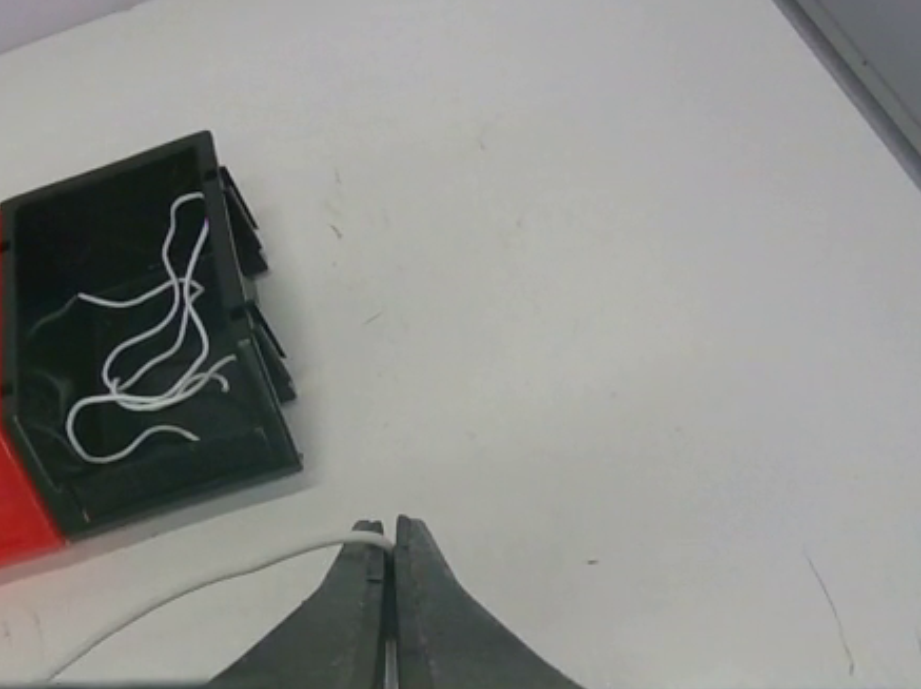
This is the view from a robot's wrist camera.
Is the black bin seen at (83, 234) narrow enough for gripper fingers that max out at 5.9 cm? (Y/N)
N
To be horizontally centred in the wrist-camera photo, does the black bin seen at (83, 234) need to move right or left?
right
